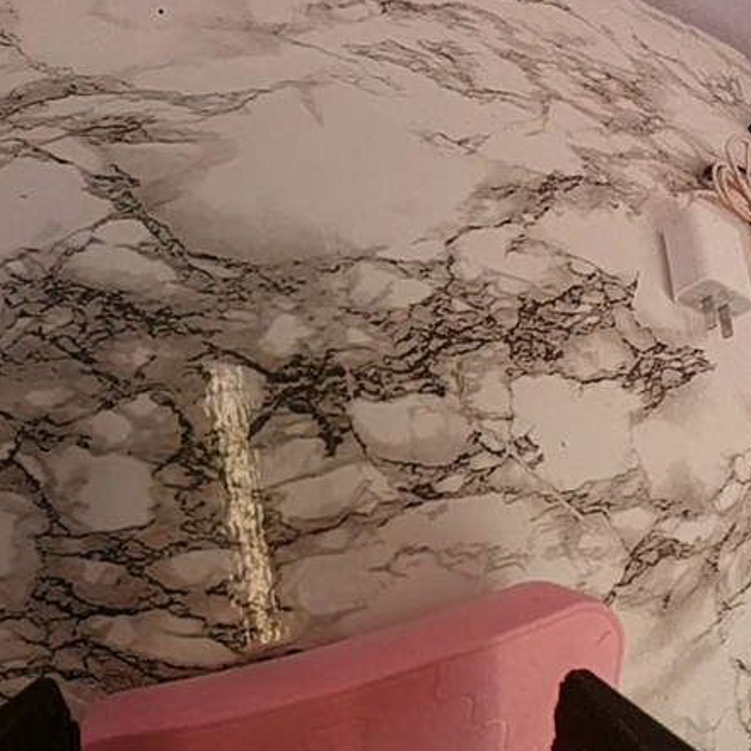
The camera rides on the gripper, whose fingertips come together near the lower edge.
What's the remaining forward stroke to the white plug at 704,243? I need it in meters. Estimated 0.159 m.
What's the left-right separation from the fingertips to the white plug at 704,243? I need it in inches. I'd say 6.9 in to the right.
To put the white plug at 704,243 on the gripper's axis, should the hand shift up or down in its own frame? The gripper should go up.
